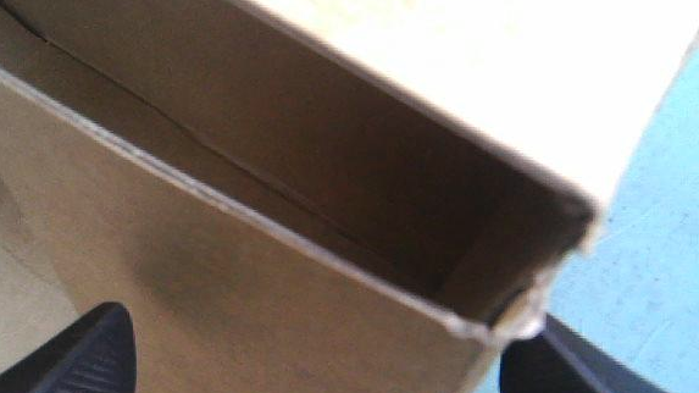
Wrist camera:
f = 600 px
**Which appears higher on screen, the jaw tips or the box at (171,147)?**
The box at (171,147).

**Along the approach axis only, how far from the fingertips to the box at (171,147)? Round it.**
18 centimeters.

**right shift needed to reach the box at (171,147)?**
No.

